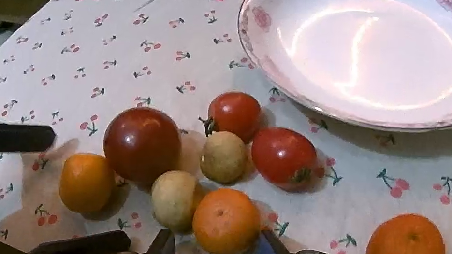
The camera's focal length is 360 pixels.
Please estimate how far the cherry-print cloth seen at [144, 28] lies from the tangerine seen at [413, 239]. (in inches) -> 10 inches.
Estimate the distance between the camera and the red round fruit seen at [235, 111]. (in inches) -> 8 inches.
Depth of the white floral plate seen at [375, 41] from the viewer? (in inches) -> 9 inches.
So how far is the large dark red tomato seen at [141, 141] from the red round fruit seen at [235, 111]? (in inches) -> 2 inches.
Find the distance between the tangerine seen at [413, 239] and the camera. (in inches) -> 5 inches.
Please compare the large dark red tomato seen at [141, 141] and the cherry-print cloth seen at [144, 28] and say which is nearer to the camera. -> The large dark red tomato.
